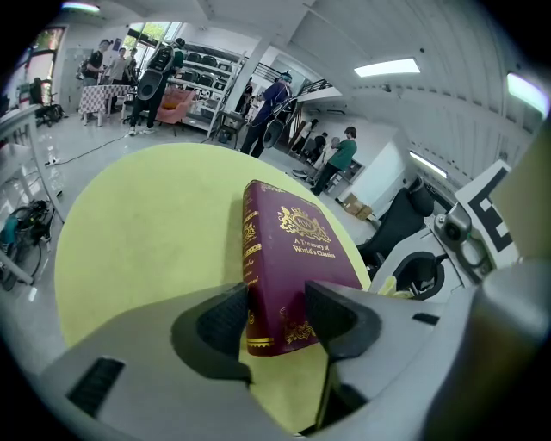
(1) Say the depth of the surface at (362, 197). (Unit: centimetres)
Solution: about 343.8 centimetres
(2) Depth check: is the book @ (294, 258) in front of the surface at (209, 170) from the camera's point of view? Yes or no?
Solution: yes
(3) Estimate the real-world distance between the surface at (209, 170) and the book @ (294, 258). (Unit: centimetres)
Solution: about 23.6 centimetres
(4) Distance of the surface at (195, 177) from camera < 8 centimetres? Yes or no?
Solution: no
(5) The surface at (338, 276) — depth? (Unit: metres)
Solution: about 0.145 metres
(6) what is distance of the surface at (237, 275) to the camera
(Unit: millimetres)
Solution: about 132 millimetres
